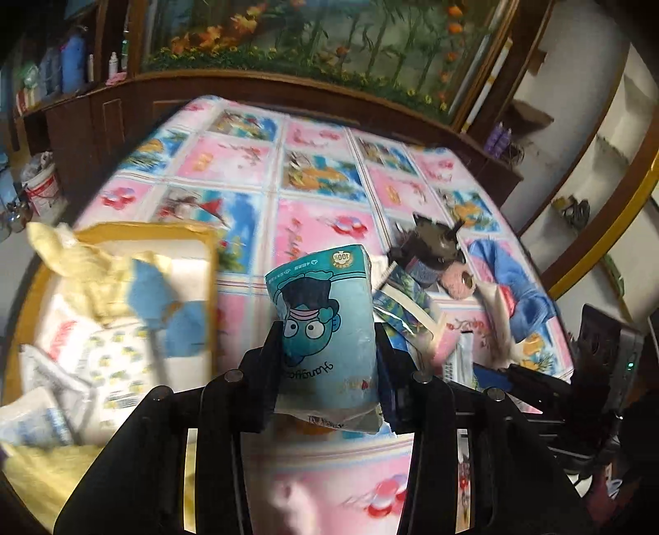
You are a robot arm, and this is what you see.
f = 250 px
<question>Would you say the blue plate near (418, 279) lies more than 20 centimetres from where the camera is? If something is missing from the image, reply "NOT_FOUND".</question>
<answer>NOT_FOUND</answer>
